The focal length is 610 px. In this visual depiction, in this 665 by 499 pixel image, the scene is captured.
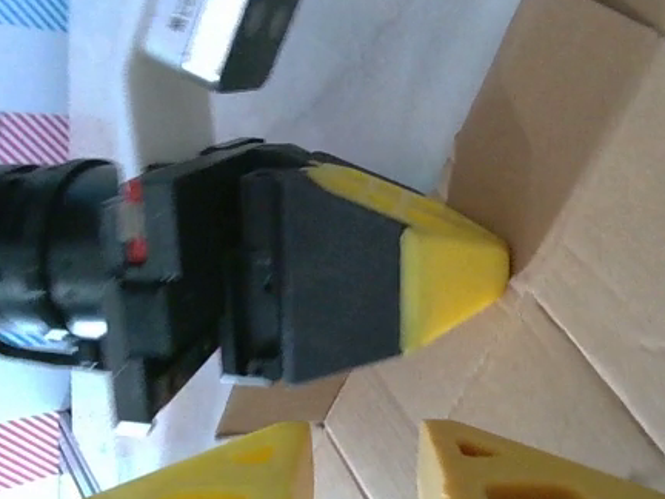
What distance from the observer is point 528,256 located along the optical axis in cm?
17.4

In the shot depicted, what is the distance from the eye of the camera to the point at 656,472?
14.9 cm

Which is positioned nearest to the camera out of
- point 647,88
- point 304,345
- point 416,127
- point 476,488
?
point 476,488

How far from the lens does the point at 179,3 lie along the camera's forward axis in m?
0.146

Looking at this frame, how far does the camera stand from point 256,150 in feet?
0.589

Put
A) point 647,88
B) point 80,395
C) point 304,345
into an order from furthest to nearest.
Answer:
1. point 80,395
2. point 304,345
3. point 647,88

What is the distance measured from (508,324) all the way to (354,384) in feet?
0.284

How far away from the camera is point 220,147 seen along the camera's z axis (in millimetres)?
189

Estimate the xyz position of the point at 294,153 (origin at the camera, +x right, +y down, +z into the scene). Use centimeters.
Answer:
(-1.2, -3.0, 18.6)

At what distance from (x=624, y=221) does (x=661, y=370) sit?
3.7cm

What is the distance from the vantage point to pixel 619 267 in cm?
15.0

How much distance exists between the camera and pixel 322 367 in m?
0.170

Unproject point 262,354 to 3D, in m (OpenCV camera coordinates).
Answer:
(-0.021, 0.031, 0.181)

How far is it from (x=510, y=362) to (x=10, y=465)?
725mm

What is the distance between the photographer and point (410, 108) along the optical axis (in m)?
0.213

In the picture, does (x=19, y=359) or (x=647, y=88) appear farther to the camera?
(x=19, y=359)

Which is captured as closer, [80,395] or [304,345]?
[304,345]

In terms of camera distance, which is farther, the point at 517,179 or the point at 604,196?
the point at 517,179

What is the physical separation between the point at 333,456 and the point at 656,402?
0.154m

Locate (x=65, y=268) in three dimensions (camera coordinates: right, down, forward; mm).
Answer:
(-78, 5, 179)

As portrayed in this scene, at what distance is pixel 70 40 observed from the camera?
0.594 metres

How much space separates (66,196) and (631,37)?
0.531 feet

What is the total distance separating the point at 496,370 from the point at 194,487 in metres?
0.136
